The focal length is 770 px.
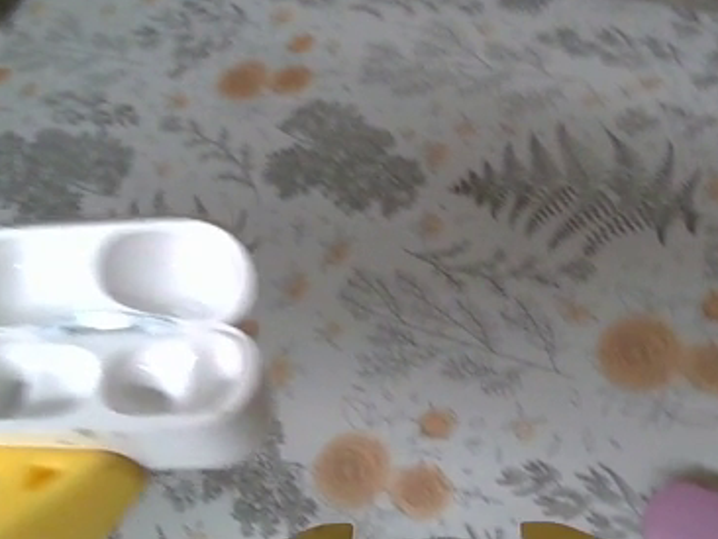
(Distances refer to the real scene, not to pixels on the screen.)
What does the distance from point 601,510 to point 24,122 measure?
21.11 inches

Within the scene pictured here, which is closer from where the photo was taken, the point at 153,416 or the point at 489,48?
the point at 153,416

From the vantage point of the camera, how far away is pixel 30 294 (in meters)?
0.149

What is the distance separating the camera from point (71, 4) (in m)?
0.717

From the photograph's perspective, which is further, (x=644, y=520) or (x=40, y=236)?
(x=644, y=520)

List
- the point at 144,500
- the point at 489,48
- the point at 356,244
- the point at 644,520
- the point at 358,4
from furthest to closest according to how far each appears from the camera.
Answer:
the point at 358,4
the point at 489,48
the point at 356,244
the point at 144,500
the point at 644,520

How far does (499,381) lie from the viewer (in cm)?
43.1

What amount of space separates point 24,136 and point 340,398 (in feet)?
1.209

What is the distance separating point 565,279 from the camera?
0.451 metres

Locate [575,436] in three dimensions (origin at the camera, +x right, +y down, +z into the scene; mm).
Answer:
(117, 90, 404)

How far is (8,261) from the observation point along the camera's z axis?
5.79 inches

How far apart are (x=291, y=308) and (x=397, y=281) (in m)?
0.069

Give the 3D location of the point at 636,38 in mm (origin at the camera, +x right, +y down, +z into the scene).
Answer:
(198, -165, 531)

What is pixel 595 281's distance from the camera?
445mm

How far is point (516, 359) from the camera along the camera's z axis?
0.434m

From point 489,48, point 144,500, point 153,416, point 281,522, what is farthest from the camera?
point 489,48

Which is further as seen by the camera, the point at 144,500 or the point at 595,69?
the point at 595,69

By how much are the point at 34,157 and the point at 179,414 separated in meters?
0.543

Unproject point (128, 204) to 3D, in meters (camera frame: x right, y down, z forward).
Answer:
(-0.166, -0.047, 0.573)

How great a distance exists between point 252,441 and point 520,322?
0.313 metres

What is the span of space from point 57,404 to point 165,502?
32.2cm

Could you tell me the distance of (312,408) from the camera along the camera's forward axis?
453 millimetres

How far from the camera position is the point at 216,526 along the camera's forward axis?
432 mm
